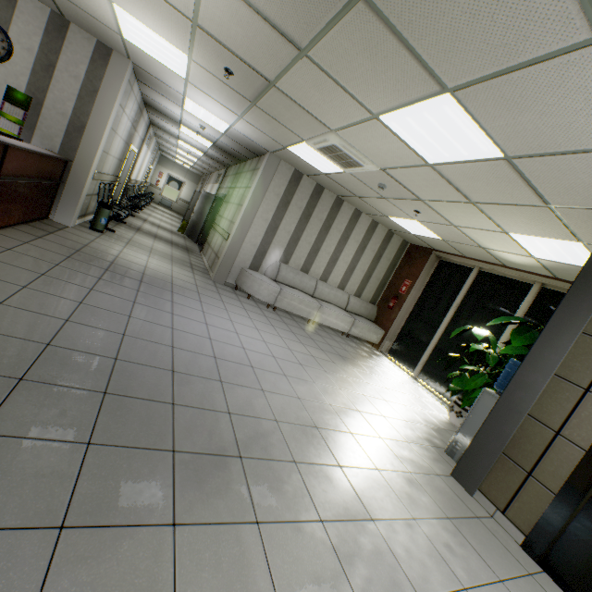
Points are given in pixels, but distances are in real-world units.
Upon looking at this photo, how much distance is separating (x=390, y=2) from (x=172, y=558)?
3.45 m

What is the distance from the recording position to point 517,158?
2.85 metres

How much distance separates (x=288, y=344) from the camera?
5316mm

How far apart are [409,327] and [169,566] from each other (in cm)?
791

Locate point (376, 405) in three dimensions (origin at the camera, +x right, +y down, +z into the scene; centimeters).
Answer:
(122, 168, 452)

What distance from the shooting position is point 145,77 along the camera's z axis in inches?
231

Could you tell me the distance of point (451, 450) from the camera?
3.98 m

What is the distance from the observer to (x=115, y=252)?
5680 mm

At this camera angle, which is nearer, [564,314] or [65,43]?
[564,314]

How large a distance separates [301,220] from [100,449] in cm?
663

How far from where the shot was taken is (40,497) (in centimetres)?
140

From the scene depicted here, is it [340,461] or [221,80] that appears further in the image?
[221,80]

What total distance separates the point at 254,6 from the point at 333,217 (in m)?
5.54

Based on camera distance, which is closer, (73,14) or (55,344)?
(55,344)

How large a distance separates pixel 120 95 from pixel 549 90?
6.62m

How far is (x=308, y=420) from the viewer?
10.5 ft

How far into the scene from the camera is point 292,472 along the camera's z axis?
92.3 inches

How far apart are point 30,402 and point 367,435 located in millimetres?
3161

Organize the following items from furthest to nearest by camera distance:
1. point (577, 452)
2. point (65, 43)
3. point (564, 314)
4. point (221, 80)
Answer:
1. point (65, 43)
2. point (221, 80)
3. point (564, 314)
4. point (577, 452)

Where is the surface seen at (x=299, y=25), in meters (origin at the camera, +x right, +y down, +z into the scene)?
(0.03, -2.32, 2.54)

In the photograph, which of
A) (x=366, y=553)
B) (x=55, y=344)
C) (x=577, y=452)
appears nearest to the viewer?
(x=366, y=553)

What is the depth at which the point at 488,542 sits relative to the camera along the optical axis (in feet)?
8.76

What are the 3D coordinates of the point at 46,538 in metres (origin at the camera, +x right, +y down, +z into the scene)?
(-1.07, 1.04, 1.27)
